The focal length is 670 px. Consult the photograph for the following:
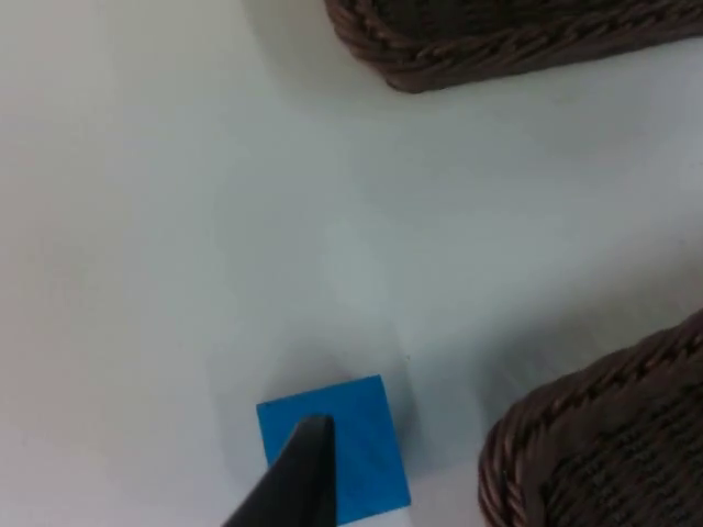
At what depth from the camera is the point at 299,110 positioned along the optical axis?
0.334 metres

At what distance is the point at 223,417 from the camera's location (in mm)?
295

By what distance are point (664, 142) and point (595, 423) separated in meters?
0.177

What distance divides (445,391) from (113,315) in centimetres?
15.3

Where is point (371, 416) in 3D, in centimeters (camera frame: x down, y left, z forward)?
(5.3, -0.6, 25.6)

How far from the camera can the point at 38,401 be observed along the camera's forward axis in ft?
0.941

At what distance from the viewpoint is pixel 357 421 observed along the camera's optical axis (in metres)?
0.255

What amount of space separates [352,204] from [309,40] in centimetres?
8.9

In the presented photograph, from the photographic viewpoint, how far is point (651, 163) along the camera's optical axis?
35.4 cm

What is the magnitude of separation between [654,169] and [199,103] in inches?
9.20

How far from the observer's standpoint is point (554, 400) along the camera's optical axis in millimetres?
264

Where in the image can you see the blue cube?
(341, 448)

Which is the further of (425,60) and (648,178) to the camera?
(648,178)

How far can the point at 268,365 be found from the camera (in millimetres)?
303

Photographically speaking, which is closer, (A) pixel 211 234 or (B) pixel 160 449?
(B) pixel 160 449

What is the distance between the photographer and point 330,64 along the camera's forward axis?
1.121 feet

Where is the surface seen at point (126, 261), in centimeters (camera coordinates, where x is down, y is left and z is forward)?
(-0.6, 10.4, 30.5)

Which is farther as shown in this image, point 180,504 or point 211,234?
point 211,234
